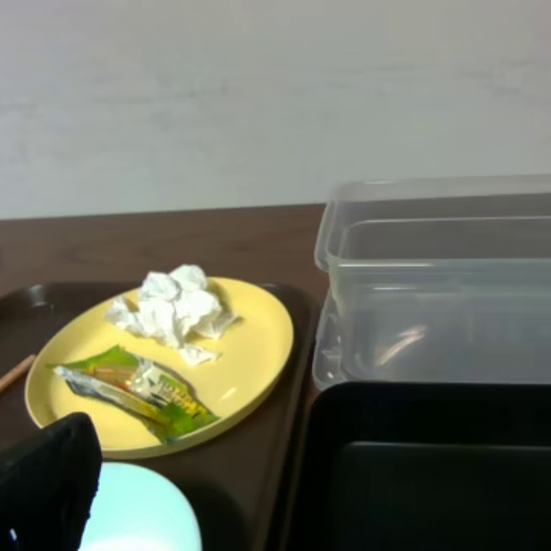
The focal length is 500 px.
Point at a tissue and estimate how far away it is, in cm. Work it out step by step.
Position in the image: (176, 308)
Endpoints: (158, 340), (197, 267)
Size in pixels = sqrt((197 - 158)**2 + (340 - 267)**2) = 83 px
True size ~ 6.3 cm
Depth = focal length * true size / size in pixels = 500 * 6.3 / 83 = 38.0 cm
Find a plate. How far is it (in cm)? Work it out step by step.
Position in the image: (234, 380)
Endpoints: (27, 398), (291, 344)
Size in pixels = sqrt((291 - 27)**2 + (398 - 344)**2) = 269 px
True size ~ 17.9 cm
Depth = focal length * true size / size in pixels = 500 * 17.9 / 269 = 33.3 cm
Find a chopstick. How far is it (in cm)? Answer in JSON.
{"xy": [9, 377], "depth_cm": 36.1}
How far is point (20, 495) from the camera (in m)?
0.075
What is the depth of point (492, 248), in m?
0.411
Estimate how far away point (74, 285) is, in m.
0.463
